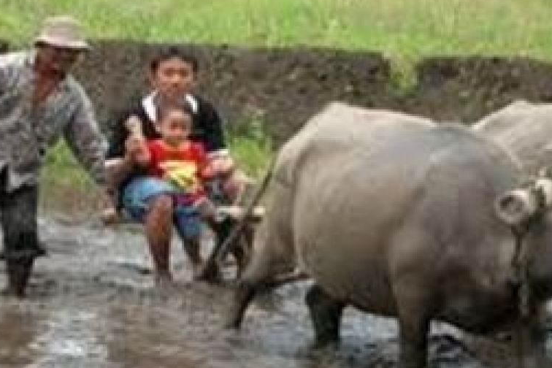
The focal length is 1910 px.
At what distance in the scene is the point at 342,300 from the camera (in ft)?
28.4

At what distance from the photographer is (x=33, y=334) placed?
8994mm

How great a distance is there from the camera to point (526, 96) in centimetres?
1556

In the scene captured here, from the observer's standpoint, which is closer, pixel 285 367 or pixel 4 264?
pixel 285 367

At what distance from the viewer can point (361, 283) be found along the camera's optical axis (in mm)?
8335

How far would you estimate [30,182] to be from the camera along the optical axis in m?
10.1

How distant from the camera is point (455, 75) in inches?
635

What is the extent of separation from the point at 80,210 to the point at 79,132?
370 cm

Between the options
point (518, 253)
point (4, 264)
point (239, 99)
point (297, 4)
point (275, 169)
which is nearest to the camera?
point (518, 253)

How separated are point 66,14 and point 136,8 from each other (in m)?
0.85

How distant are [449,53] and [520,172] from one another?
8.62 meters

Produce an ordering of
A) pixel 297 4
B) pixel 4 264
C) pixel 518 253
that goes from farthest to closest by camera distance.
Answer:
pixel 297 4 > pixel 4 264 > pixel 518 253

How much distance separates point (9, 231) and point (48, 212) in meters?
3.65

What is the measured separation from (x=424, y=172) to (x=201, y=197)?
2783mm

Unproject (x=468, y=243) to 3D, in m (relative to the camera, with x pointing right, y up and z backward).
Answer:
(0.79, -0.24, -7.82)

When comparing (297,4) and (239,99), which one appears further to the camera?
(297,4)

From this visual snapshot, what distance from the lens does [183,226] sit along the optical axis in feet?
35.0

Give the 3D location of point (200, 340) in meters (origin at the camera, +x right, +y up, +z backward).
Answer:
(-0.36, -0.75, -9.18)

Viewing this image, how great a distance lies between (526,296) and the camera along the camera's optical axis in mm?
7753

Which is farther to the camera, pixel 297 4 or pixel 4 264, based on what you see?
pixel 297 4

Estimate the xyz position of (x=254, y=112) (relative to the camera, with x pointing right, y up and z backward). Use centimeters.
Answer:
(-19, 62, -1649)

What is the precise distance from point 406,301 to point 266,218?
1432mm

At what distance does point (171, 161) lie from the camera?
10547 mm
